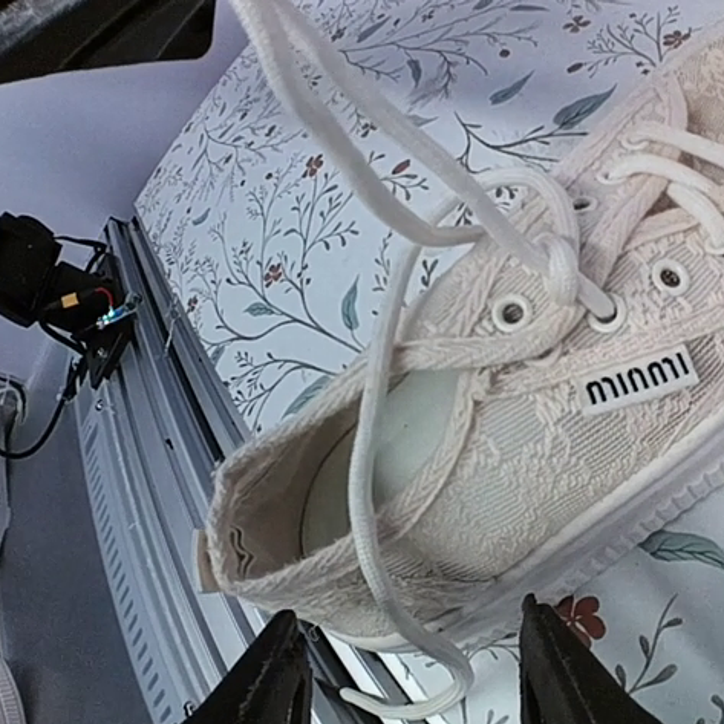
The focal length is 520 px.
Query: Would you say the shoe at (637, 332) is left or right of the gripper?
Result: right
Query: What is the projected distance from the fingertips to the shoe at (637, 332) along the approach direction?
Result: 29 millimeters
